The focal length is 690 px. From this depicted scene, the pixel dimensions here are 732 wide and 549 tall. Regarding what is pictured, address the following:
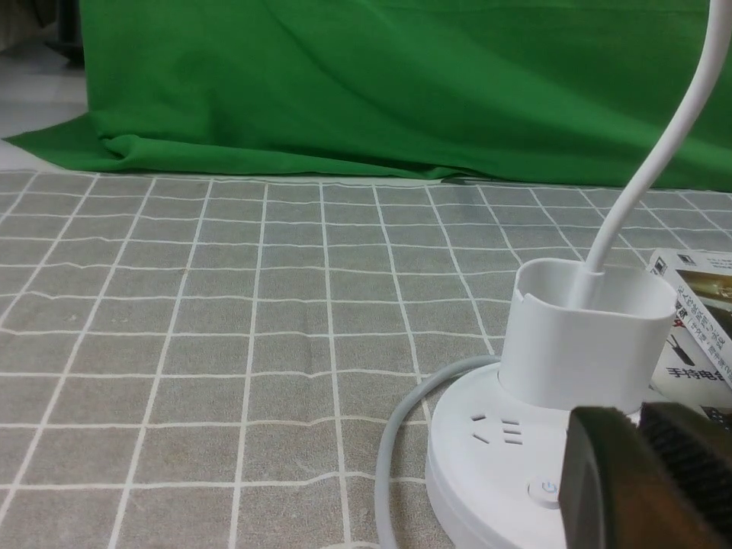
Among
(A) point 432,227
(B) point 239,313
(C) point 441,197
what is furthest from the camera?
(C) point 441,197

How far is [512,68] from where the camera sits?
611 mm

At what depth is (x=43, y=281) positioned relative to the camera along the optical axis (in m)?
0.45

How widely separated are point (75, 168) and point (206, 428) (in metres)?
0.37

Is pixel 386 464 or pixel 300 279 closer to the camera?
pixel 386 464

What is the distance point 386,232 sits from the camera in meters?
0.54

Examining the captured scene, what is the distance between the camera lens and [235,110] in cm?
63.0

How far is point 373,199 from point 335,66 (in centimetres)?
12.4

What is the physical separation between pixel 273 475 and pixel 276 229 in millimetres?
255

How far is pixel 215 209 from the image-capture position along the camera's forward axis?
559 mm

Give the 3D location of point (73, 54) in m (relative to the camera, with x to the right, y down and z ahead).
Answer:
(-0.379, -0.286, 0.903)

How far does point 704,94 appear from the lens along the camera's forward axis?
10.55 inches

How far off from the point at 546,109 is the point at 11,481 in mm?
509

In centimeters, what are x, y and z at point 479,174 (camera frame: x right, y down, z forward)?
(10.7, -9.5, 65.3)

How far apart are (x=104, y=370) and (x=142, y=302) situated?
6.8 cm

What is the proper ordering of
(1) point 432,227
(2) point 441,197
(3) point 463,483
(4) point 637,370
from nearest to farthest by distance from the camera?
(3) point 463,483, (4) point 637,370, (1) point 432,227, (2) point 441,197

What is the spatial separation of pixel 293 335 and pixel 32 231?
9.04 inches

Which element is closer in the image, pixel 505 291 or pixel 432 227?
pixel 505 291

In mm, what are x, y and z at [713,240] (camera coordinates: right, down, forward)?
(282, -28, 561)

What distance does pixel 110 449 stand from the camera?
1.054 feet

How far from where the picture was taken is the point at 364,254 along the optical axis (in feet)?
1.66

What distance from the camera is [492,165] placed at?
647 millimetres

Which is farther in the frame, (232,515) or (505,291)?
(505,291)
